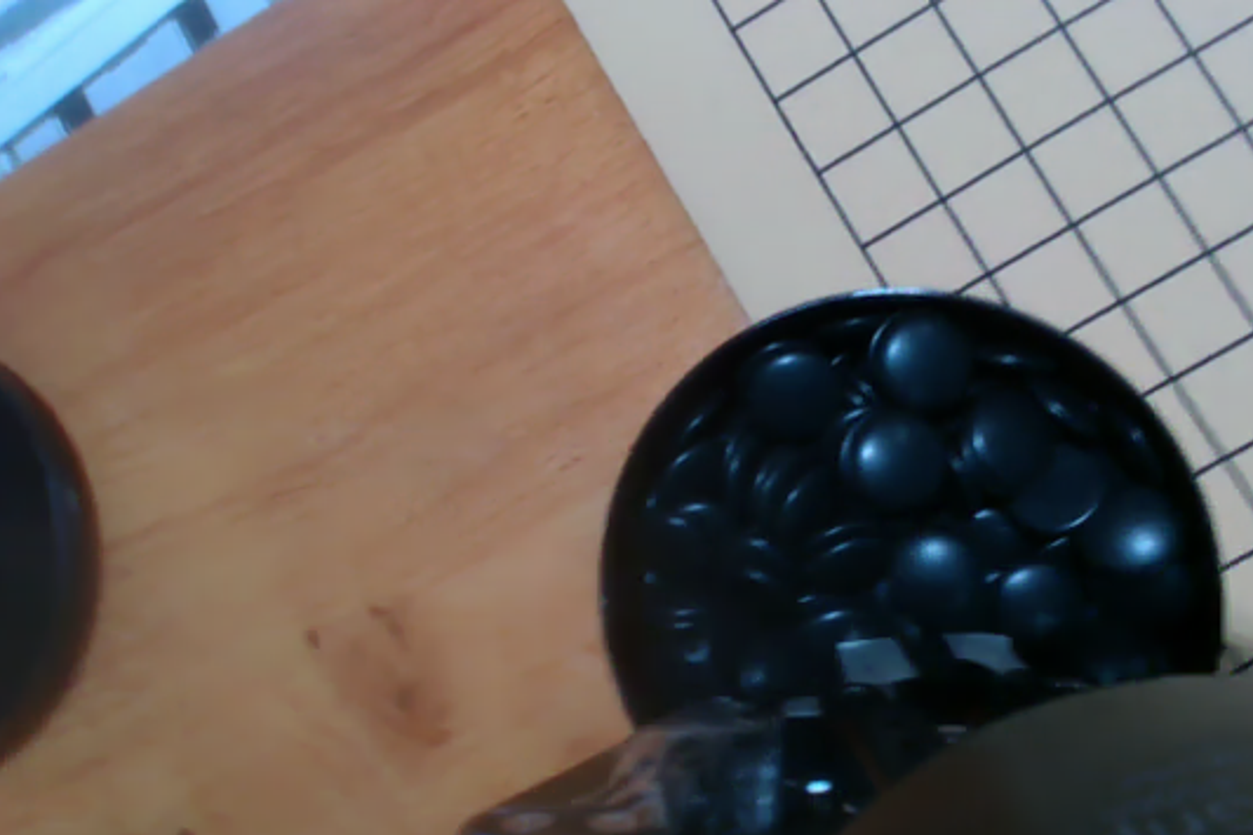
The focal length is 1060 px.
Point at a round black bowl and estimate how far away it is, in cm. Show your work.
Pixel: (906, 483)
Endpoints: (609, 509), (1201, 504)
Span in the image = √((1201 − 609)² + (509 − 504)²) = 592 px
Real span ≈ 12.4 cm
Depth = focal length × real span / span in the image = 1060 × 12.4 / 592 = 22.2 cm
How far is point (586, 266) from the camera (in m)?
0.283
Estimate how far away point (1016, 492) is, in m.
0.224
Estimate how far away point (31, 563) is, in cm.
29.3
